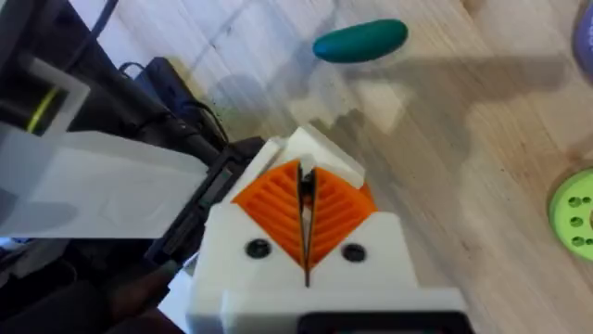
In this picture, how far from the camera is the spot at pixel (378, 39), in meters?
0.318

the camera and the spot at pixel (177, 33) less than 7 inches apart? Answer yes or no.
no

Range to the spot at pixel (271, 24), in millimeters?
373

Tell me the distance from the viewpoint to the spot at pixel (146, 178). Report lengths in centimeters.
17.8

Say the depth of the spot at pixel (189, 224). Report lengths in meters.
0.218

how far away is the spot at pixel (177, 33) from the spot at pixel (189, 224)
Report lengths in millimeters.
286

